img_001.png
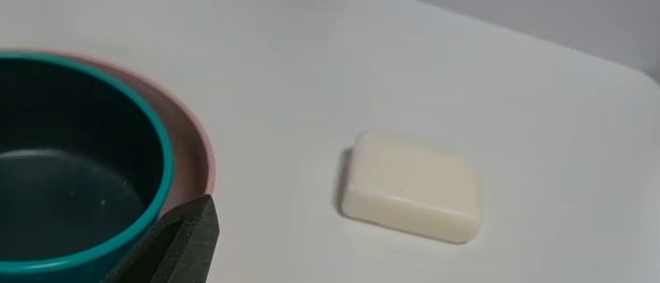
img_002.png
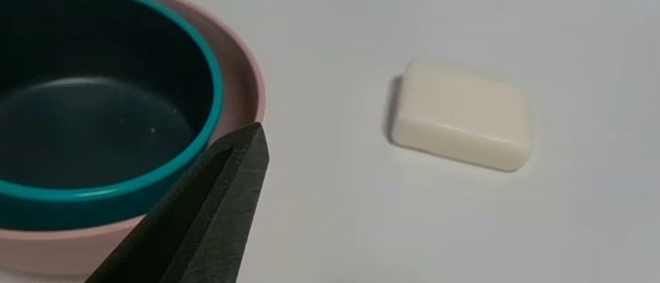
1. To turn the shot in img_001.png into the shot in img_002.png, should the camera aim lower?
yes
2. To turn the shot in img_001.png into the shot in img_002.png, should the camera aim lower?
yes
